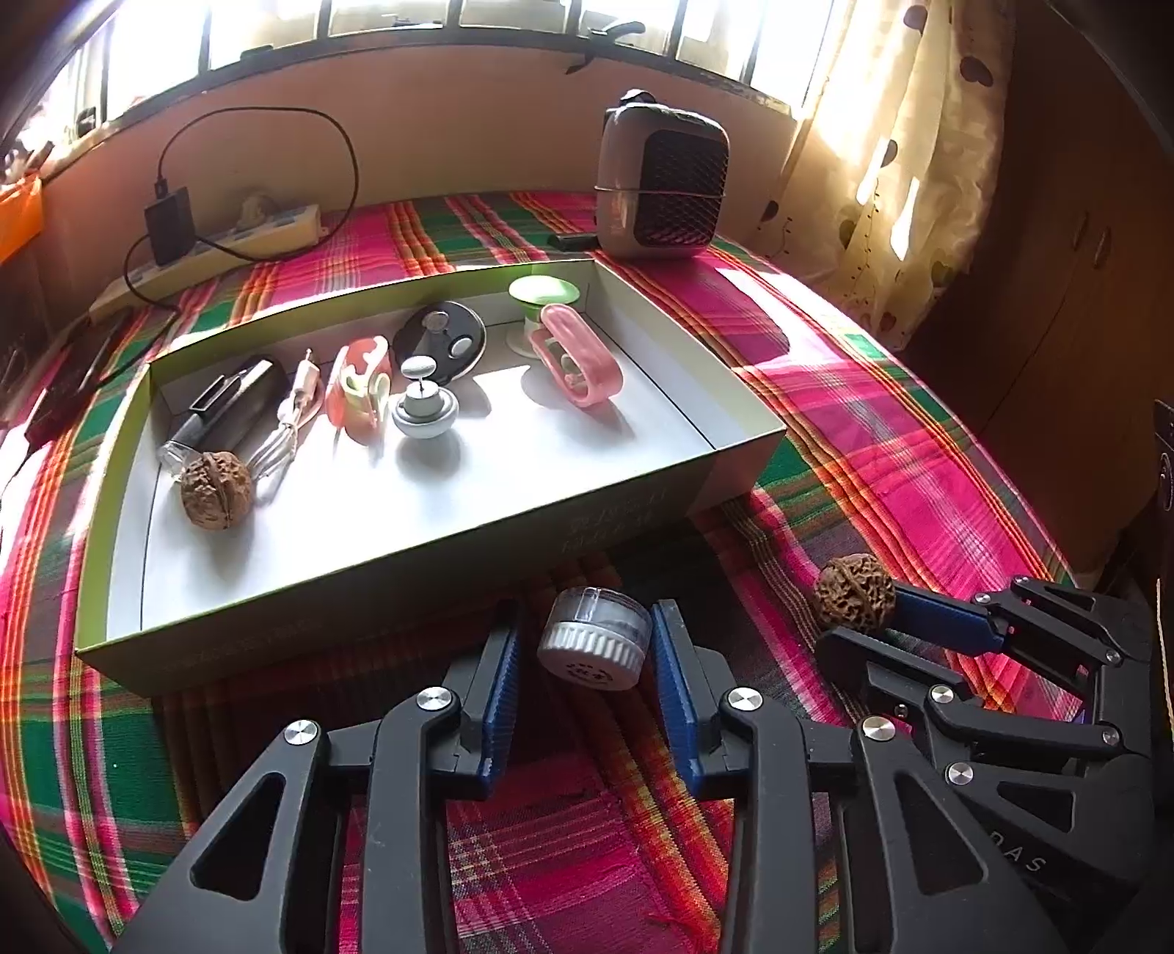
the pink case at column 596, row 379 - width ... 1.0in
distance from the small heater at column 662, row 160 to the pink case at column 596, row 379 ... 8.6in
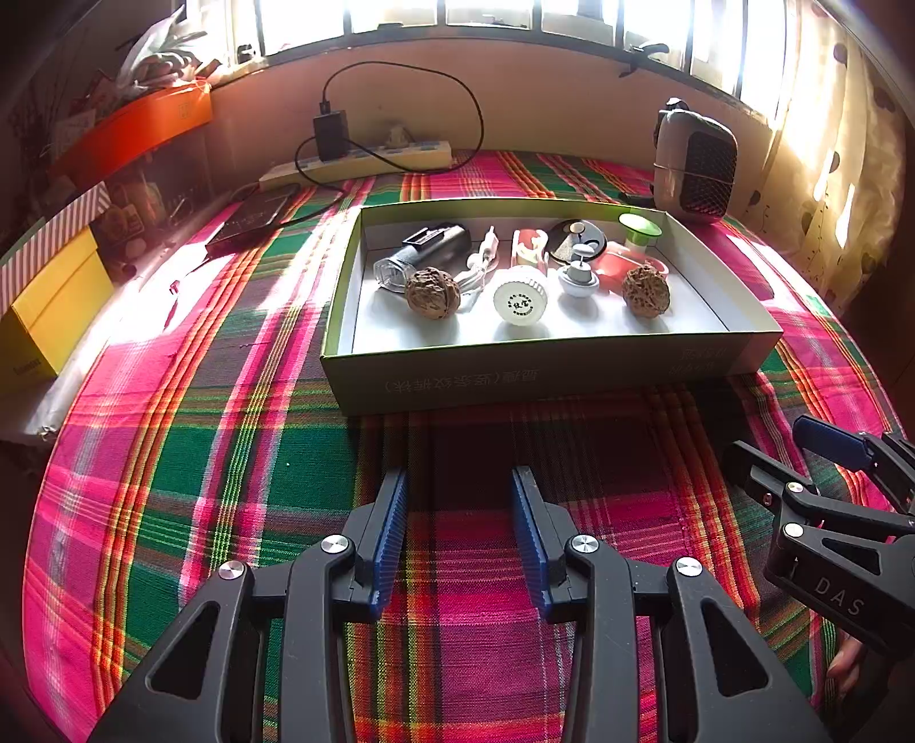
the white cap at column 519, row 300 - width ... 1.0in
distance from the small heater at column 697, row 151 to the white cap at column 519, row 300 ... 12.1in
